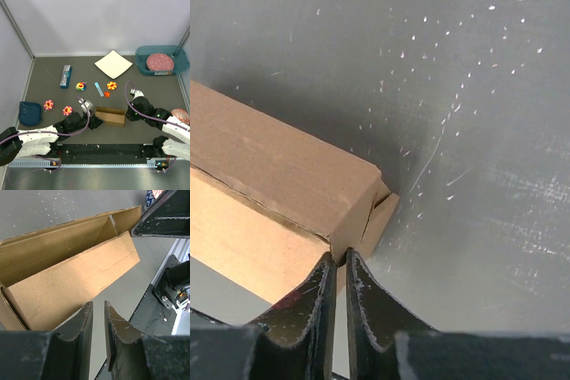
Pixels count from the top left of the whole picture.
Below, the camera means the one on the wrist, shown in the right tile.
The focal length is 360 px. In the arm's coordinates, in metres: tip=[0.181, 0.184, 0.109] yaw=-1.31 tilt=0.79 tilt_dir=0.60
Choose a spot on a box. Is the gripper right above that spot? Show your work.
Box: pixel (232, 161)
Spot straight below the gripper: (367, 237)
Error right in the picture ≈ -0.048 m
Error up in the picture ≈ 0.040 m
Picture right, in the arm's axes = (cos(yaw), sin(yaw)) = (cos(-1.31), sin(-1.31)) = (0.258, -0.966)
Picture up, in the arm's axes = (-sin(yaw), cos(yaw)) = (0.966, 0.258)
Move = error right · picture right + error up · picture up = -0.048 · (0.258, -0.966) + 0.040 · (0.966, 0.258) = (0.026, 0.057) m
New position = tip + move = (0.181, 0.184) + (0.026, 0.057) = (0.207, 0.241) m
Length of the move = √(0.026² + 0.057²) = 0.063 m
Lined up (within 0.02 m)? 0.063 ≥ 0.02, so no
